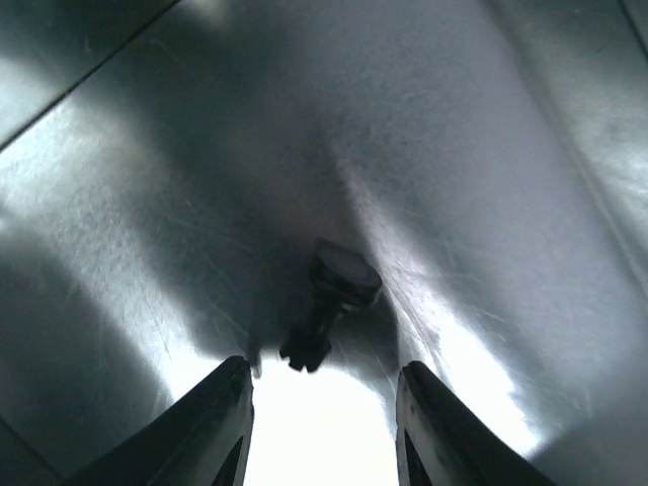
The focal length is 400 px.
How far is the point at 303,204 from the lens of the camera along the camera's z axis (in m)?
0.10

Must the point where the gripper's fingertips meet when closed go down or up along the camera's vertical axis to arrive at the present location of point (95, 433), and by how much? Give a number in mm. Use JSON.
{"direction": "down", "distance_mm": 21}

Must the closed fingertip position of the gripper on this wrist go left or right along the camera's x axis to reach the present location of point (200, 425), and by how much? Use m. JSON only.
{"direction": "left", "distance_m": 0.020}

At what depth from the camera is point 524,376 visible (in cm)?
10.8

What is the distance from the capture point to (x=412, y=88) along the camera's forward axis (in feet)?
0.30

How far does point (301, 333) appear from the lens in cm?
10.3

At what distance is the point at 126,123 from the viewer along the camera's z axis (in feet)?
0.31

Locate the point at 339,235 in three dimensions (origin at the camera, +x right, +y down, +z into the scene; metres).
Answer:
(0.004, -0.001, 0.099)

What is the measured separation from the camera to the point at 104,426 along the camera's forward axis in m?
0.11

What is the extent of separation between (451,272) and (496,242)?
0.045ft

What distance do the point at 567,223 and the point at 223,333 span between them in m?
0.09

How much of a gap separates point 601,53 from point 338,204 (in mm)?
70

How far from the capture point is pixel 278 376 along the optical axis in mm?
106

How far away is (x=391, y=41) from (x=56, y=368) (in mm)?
119

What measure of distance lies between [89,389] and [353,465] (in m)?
0.08

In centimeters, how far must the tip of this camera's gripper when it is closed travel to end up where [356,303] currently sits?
1.9

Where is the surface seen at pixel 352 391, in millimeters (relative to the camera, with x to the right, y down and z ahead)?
(8, 41, 107)

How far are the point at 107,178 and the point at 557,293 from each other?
0.386 ft

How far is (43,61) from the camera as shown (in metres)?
0.09

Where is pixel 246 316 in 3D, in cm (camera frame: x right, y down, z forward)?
(-2.0, 2.0, 10.3)

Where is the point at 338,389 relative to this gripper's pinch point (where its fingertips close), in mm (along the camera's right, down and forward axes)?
(3, 8, 12)

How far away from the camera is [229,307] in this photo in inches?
4.03
